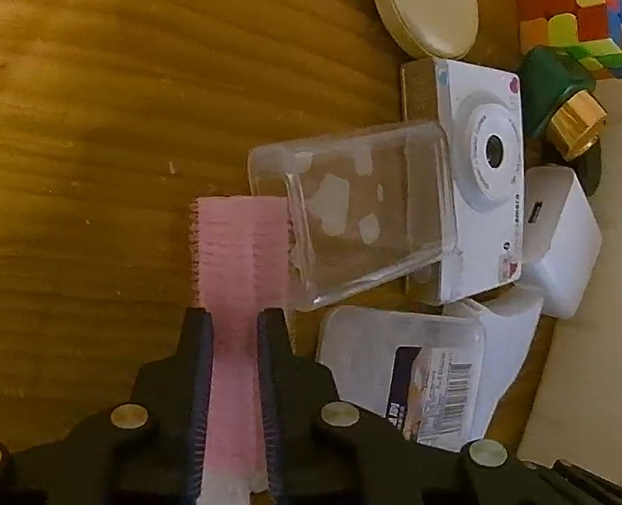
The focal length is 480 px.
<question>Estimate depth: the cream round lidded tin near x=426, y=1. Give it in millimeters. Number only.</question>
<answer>155</answer>
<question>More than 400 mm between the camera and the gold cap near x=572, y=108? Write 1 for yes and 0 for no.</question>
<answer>0</answer>
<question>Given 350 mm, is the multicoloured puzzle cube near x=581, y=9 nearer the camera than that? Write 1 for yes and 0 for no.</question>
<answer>1</answer>
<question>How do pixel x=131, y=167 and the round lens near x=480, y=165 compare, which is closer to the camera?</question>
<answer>pixel x=131, y=167</answer>
